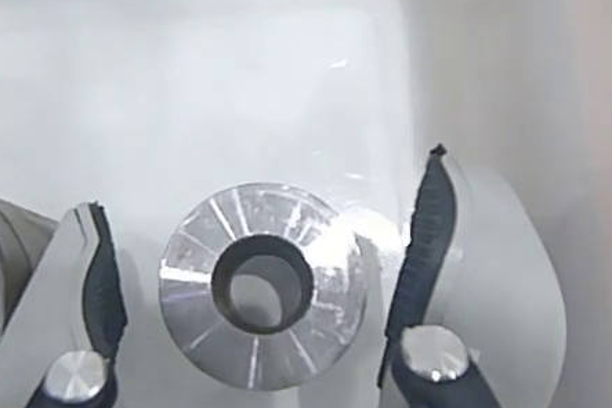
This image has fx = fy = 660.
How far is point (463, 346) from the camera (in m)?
0.090
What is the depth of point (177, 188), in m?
0.177
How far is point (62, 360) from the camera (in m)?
0.091
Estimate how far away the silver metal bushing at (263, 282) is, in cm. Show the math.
Actual span ≈ 3.5 cm
Edges: (263, 183), (263, 390)
Span in pixels = 390 - 183 = 207 px
Distance = focal length · actual span / span in pixels = 660 · 3.5 / 207 = 11.2 cm
